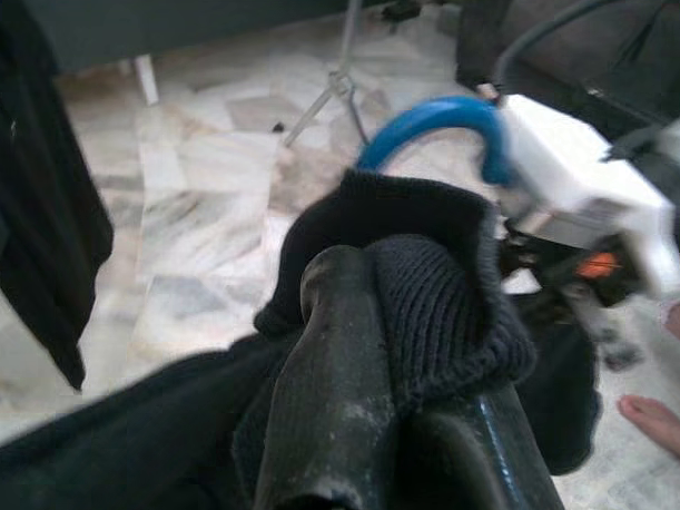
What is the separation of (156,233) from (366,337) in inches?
46.03

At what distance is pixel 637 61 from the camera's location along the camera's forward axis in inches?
45.52

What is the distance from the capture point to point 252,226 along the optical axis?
3.837 feet

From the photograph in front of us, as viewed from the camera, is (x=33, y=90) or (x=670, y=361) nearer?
(x=33, y=90)

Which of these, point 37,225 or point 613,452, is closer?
point 37,225

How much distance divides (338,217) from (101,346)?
0.972 meters

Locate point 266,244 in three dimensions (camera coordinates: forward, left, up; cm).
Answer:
(113.2, 18.7, 2.6)

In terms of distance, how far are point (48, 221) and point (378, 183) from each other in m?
0.733

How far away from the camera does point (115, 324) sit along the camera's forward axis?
95.2 centimetres

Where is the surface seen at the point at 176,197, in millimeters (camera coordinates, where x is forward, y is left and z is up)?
(1223, 451, 157)

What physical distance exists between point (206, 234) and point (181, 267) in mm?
118

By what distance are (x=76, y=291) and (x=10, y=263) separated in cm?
23.6

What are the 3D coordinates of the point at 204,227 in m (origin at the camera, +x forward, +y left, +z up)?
(1.153, 0.352, 0.070)

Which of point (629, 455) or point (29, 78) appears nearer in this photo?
point (29, 78)

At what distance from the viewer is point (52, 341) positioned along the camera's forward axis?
2.325 feet

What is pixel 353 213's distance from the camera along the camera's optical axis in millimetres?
103

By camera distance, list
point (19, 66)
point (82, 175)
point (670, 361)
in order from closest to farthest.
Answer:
point (19, 66)
point (82, 175)
point (670, 361)

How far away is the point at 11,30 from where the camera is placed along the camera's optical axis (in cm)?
56.6

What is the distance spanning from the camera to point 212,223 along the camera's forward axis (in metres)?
1.168

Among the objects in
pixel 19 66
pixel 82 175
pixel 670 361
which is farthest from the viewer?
pixel 670 361

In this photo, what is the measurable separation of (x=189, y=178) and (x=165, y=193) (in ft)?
0.279

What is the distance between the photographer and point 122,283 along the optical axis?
1.021 metres

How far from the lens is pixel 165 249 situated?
1.095 meters
